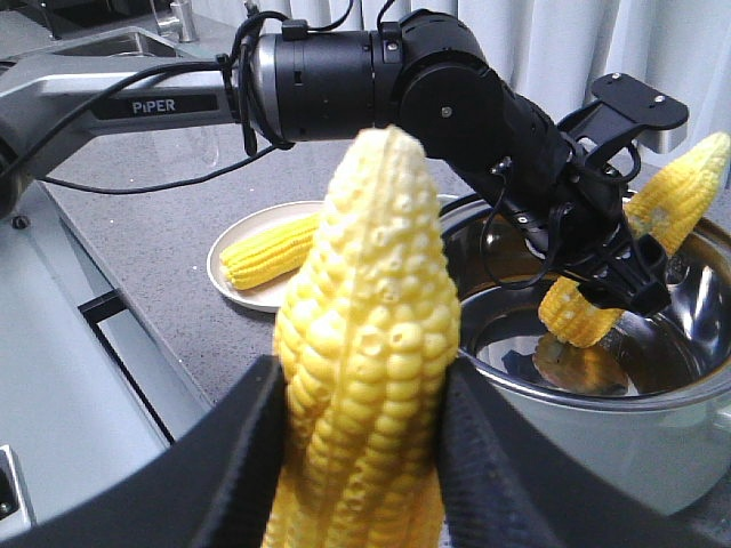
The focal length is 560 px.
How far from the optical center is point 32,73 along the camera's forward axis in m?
0.363

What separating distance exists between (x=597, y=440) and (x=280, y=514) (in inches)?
9.82

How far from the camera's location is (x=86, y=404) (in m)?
1.393

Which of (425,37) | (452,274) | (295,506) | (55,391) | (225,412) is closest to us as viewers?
(225,412)

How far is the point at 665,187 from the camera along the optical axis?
40.0cm

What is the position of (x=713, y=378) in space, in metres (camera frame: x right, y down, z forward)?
(0.186, 0.068, 0.313)

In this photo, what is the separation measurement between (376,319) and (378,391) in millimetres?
13

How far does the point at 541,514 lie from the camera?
2.69 inches

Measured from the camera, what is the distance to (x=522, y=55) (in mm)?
843

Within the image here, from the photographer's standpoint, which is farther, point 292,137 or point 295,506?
point 292,137

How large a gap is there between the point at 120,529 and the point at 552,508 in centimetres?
4.9

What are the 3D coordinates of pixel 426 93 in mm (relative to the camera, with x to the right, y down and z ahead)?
(32, -80, 294)

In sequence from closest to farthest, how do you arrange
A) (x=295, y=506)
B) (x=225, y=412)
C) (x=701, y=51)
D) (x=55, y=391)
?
(x=225, y=412) < (x=295, y=506) < (x=701, y=51) < (x=55, y=391)

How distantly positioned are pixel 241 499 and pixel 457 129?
10.09 inches

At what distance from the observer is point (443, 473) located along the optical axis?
0.369ft

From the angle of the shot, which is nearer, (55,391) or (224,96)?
(224,96)

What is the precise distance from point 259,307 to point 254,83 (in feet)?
0.975

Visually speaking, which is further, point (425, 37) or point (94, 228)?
point (94, 228)

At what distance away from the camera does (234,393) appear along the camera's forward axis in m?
0.100

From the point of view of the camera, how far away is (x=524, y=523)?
0.067 metres

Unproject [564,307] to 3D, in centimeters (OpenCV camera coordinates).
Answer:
(15.3, 4.2, 44.4)

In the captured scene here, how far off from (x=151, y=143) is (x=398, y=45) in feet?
2.572

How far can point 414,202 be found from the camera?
0.360 feet
